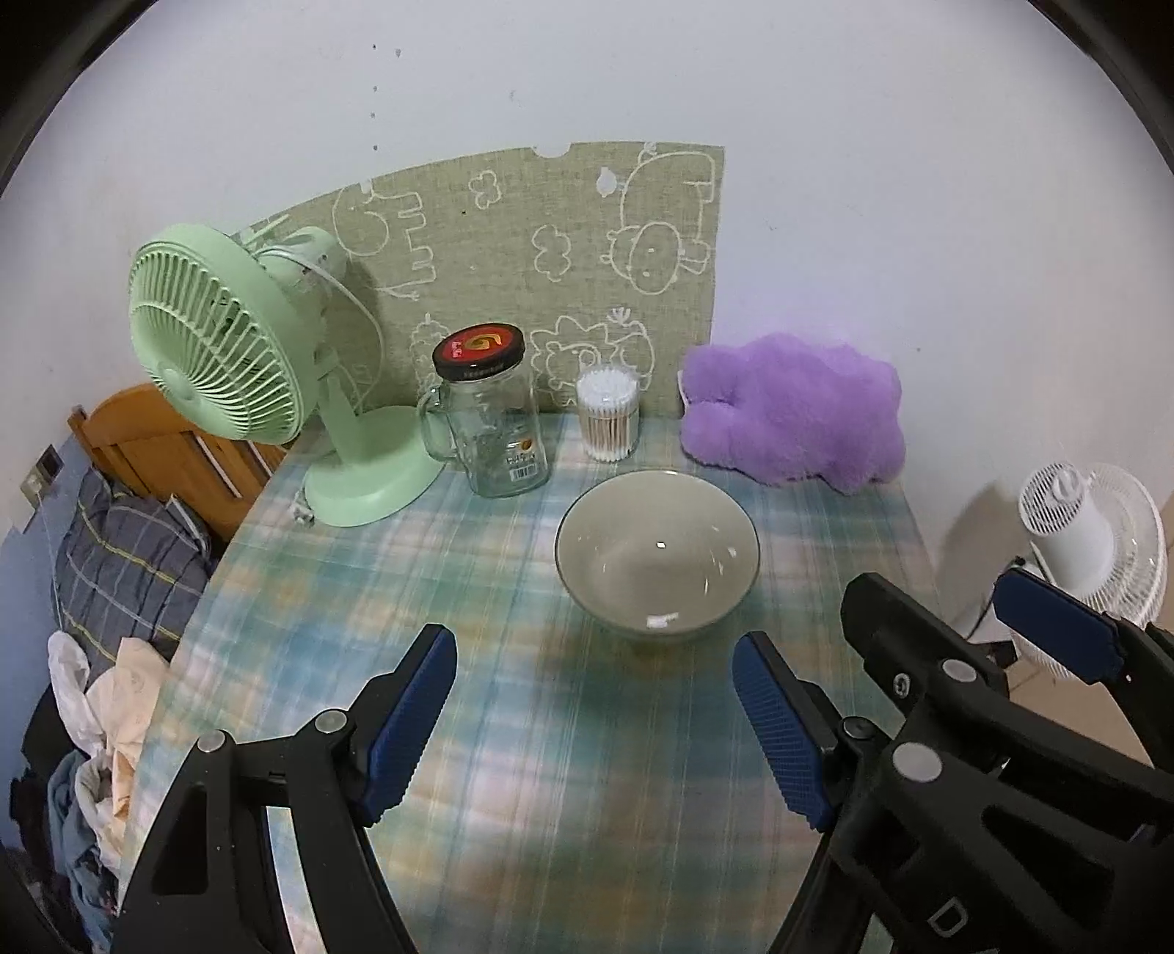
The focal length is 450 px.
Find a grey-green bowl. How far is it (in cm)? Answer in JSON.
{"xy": [657, 555], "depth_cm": 32.5}
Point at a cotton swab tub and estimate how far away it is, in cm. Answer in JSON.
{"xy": [607, 415], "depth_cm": 38.1}
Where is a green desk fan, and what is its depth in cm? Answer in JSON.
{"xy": [243, 353], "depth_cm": 20.7}
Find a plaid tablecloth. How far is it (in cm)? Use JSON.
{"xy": [514, 734], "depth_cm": 26.4}
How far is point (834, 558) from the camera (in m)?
0.33
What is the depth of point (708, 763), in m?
0.24
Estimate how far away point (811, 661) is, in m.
0.28
